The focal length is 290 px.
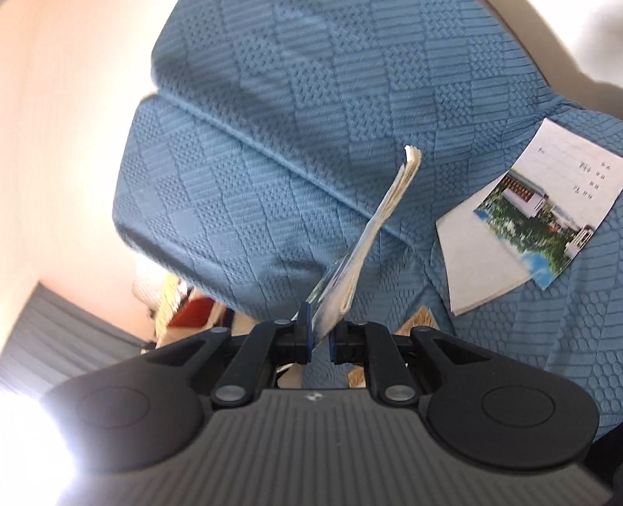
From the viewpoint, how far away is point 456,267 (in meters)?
0.353

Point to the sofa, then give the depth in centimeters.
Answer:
(273, 117), 31.5 centimeters

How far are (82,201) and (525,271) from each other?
8.129ft

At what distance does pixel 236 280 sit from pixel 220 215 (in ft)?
0.464

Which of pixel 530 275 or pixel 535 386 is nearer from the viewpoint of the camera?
pixel 535 386

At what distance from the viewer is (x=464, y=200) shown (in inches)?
14.88

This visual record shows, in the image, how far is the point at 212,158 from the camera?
1.295ft

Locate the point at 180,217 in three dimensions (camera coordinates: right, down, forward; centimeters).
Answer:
(-24.0, -5.1, 46.4)

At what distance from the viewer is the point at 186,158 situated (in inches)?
15.58

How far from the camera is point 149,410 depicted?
46mm

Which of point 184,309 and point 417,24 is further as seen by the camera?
point 184,309

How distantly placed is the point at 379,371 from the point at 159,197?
48.9 centimetres

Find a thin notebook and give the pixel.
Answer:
(366, 241)

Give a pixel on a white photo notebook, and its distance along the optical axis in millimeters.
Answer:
(545, 202), 260 millimeters

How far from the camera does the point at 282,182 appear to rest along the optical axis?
413mm

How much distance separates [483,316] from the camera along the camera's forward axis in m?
0.291

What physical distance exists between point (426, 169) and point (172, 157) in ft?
1.234

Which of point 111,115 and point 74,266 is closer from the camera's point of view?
point 111,115

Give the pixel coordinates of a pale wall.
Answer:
(70,136)

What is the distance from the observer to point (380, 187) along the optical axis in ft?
1.252

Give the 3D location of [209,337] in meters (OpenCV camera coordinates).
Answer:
(-0.034, 0.028, 0.083)
